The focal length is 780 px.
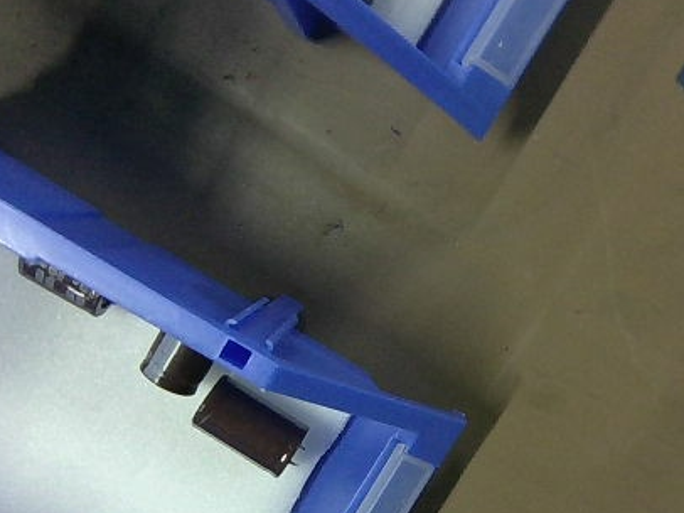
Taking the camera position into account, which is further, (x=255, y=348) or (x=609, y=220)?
(x=609, y=220)

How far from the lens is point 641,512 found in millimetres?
428

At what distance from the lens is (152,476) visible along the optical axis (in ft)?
1.378

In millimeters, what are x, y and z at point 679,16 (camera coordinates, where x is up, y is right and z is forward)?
(127, 178, 402)

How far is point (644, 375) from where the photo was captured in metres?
0.421

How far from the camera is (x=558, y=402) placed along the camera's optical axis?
427 millimetres

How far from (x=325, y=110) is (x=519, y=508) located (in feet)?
0.815

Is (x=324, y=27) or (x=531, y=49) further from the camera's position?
(x=324, y=27)

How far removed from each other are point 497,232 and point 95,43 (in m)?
0.235

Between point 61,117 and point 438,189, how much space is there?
0.204m

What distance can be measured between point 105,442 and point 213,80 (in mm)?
200

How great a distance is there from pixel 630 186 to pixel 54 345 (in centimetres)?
31.6

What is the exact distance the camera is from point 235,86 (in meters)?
0.427

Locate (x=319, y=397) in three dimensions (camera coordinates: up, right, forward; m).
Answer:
(-0.055, -0.009, 0.304)

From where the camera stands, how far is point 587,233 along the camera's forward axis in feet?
1.367

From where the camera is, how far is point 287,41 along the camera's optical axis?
1.387 feet

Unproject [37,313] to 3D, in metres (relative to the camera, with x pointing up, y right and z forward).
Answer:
(-0.030, -0.155, 0.418)

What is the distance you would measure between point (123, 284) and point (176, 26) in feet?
0.635

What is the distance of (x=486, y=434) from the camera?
1.417 ft

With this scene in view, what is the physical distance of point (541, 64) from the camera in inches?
16.18

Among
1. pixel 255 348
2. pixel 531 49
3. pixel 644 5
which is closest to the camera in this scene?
pixel 255 348

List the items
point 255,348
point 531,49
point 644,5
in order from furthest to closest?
point 644,5, point 531,49, point 255,348
